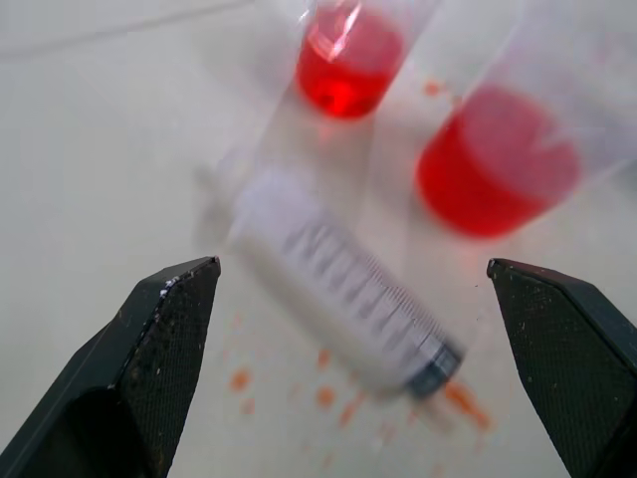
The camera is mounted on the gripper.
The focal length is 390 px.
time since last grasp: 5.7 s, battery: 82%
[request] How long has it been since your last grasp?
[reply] 5.7 s
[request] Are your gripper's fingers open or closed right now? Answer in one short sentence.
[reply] My gripper's fingers are open, with a wide gap between them.
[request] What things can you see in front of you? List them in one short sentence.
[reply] I can see a syringe, two clear cups of red liquid, some orange-red spots on a pale surface, and my two dark gripper fingers.
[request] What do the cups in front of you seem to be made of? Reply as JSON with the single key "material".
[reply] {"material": "clear plastic"}
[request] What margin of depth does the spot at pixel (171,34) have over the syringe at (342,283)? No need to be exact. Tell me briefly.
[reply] Roughly 0.08 m.
